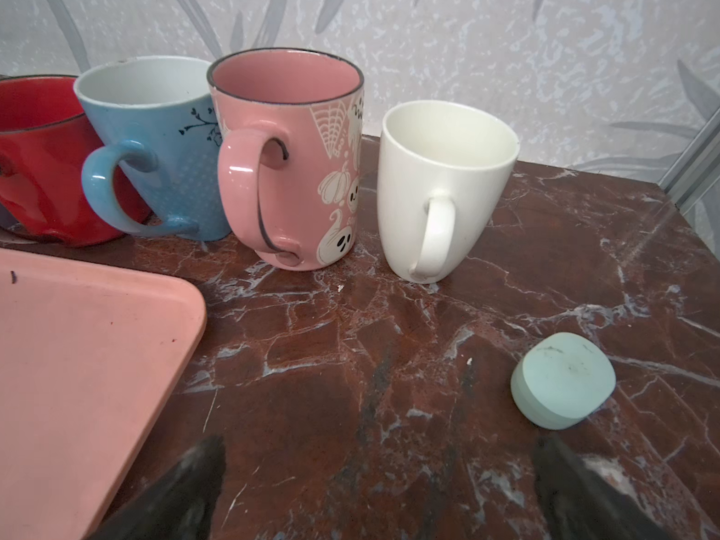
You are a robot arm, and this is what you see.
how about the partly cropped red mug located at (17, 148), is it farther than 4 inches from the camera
yes
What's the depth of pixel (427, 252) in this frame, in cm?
15.3
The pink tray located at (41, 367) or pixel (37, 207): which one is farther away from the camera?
pixel (37, 207)
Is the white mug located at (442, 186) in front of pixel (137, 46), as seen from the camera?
yes
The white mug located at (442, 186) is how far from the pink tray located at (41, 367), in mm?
240
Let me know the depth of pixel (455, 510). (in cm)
14.7
